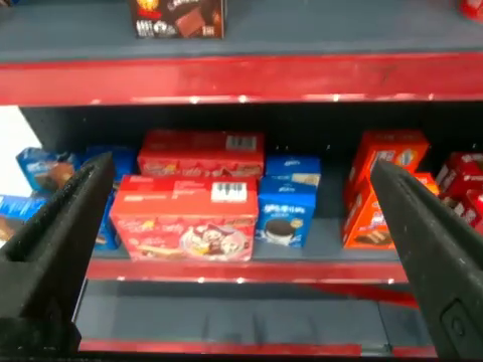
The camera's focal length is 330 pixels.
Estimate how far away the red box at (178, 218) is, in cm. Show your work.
Physical size ~ 24.0 cm
Opposite edges: (111, 218), (256, 219)
Apparent size = sqrt((256 - 111)**2 + (219 - 218)**2) = 145 px
Depth = focal length * physical size / apparent size = 330 * 24.0 / 145 = 54.6 cm
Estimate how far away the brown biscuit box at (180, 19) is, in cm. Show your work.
Physical size ~ 9.1 cm
Opposite edges: (132, 19), (223, 19)
Apparent size = 223 - 132 = 91 px
Depth = focal length * physical size / apparent size = 330 * 9.1 / 91 = 33.0 cm
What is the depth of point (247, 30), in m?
0.337
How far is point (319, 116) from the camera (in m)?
0.731
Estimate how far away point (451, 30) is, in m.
0.321
